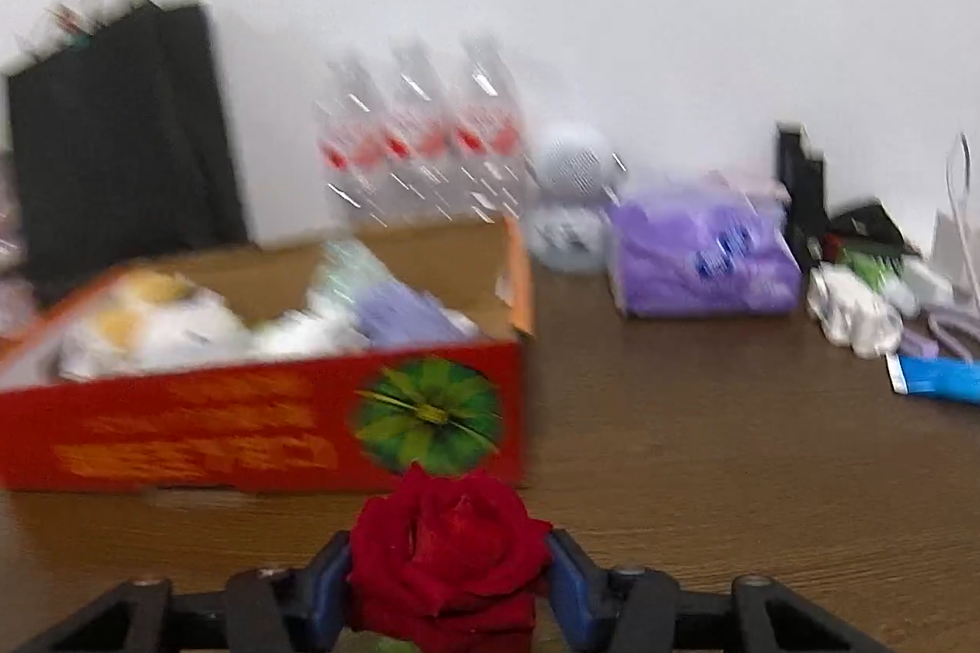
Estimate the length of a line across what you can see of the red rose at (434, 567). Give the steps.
True size ≈ 3.7 cm
Edge pixels: (352, 557), (534, 580)
Apparent size = √((534 − 352)² + (580 − 557)²) = 183 px
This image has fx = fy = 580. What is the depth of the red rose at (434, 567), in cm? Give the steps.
Depth = focal length × true size / apparent size = 580 × 3.7 / 183 = 11.7 cm
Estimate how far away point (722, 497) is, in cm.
22.5
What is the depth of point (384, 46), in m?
0.48
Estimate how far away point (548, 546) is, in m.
0.12
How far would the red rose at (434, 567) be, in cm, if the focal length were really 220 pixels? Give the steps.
Depth = focal length × true size / apparent size = 220 × 3.7 / 183 = 4.4 cm
